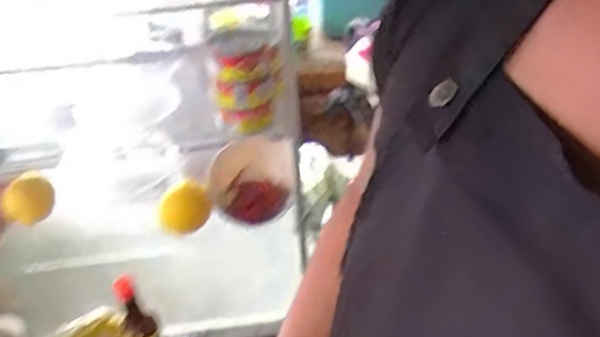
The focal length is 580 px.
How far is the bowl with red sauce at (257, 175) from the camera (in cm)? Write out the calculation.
Edge pixels: (253, 135), (253, 225)
Physical size ≈ 11.7 cm
Apparent size = 225 − 135 = 90 px
Depth = focal length × physical size ÷ apparent size = 580 × 11.7 ÷ 90 = 75.4 cm
